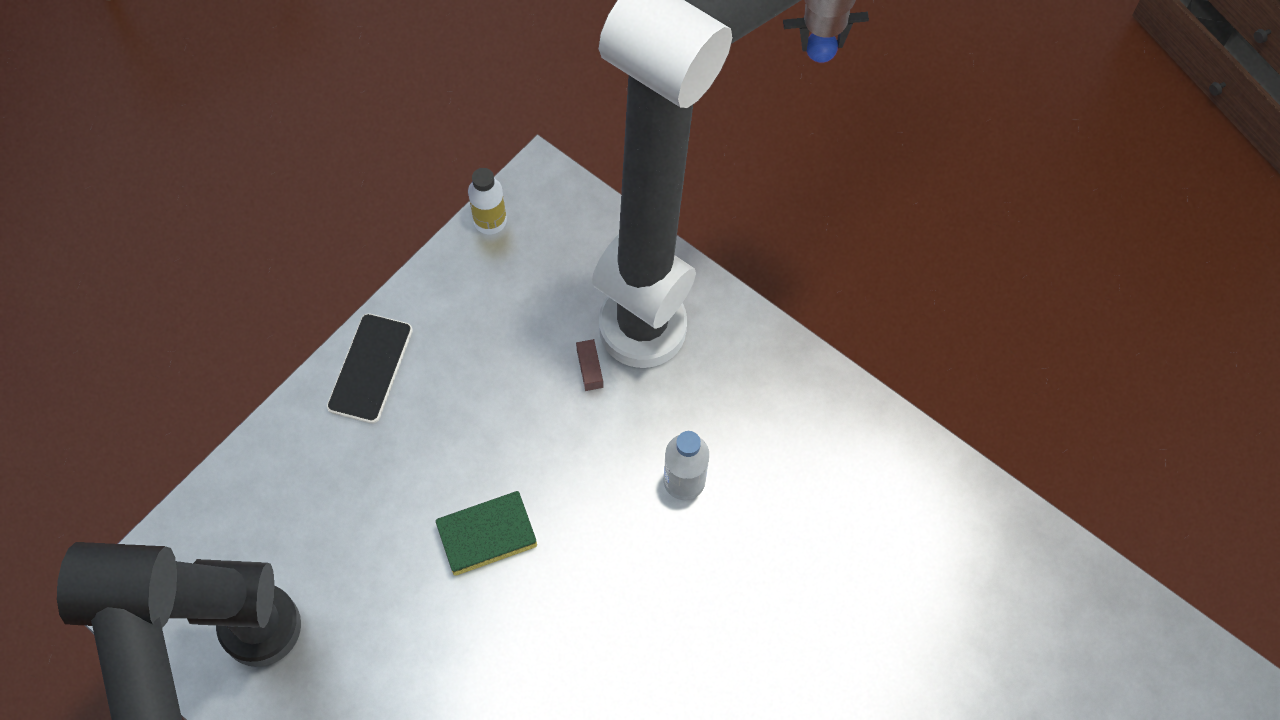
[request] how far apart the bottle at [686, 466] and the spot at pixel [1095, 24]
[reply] 1.78 m
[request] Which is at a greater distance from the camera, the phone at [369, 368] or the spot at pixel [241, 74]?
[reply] the spot at pixel [241, 74]
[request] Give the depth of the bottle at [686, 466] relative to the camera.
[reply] 1.81 m
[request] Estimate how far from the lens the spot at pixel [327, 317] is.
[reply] 2.77 m
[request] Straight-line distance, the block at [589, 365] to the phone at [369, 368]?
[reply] 0.30 m
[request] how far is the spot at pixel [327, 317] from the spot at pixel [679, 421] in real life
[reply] 1.06 m
